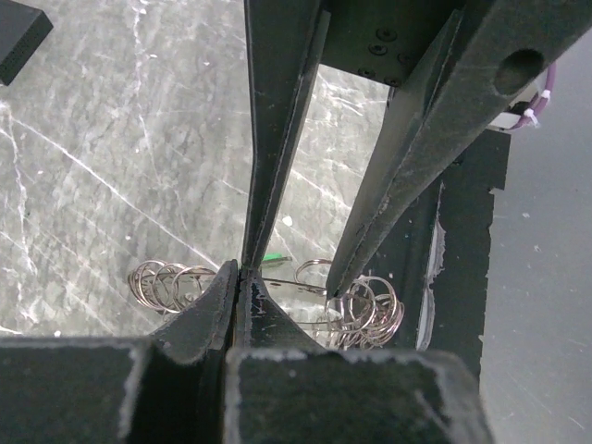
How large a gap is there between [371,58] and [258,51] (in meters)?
0.06

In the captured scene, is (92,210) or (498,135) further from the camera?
(498,135)

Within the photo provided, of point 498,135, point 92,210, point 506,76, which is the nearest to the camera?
point 506,76

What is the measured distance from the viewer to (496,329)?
1.208 ft

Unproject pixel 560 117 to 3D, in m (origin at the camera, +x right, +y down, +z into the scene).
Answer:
(0.277, -0.111, 0.445)

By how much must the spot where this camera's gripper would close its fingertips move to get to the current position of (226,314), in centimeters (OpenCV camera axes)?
(0.4, 0.3, -5.5)

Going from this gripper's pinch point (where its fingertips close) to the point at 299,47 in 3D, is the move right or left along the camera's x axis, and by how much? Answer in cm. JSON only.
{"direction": "right", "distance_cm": 2.1}

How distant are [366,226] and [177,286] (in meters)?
0.29

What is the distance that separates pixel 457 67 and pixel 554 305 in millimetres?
368

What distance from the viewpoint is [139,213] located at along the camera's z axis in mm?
396

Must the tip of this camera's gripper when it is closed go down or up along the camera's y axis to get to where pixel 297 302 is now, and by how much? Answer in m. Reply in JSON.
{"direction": "down", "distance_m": 0.057}

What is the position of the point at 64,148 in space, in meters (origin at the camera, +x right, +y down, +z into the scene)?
(-0.256, -0.081, 0.418)

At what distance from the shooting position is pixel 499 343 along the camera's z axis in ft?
1.20

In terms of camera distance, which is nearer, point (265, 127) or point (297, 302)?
point (265, 127)

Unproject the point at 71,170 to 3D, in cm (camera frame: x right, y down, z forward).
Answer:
(-24.3, -5.6, 41.0)

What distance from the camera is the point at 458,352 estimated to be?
1.175ft

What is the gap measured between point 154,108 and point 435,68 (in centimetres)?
40.7

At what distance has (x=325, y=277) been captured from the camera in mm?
381

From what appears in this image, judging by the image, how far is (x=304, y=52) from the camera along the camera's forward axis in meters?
0.09

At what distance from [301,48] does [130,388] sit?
8.0 cm

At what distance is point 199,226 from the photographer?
393 millimetres

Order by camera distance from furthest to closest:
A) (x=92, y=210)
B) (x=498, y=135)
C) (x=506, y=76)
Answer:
(x=498, y=135)
(x=92, y=210)
(x=506, y=76)

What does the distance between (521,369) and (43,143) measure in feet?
1.72

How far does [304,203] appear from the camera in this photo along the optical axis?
0.41 m

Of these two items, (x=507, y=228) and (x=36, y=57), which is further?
(x=36, y=57)

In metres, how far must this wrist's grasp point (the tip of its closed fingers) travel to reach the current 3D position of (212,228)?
0.25

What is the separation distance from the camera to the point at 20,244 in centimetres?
38.0
